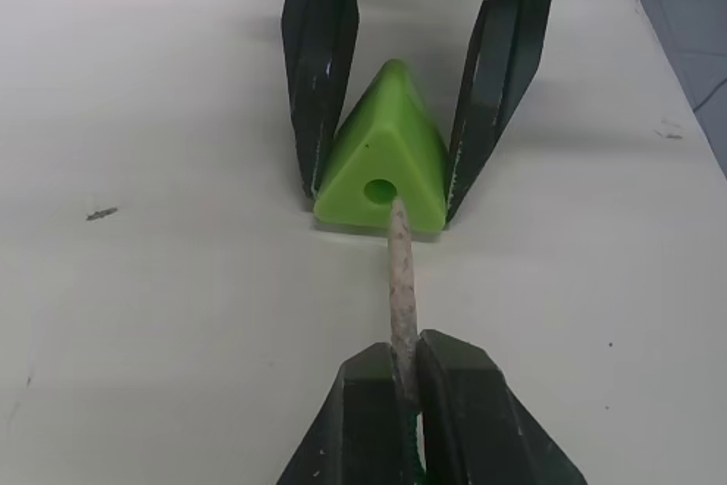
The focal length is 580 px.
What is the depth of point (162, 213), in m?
0.144
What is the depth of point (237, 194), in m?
0.148
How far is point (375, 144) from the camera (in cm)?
12.7
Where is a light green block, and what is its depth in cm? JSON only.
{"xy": [389, 152], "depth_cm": 12.8}
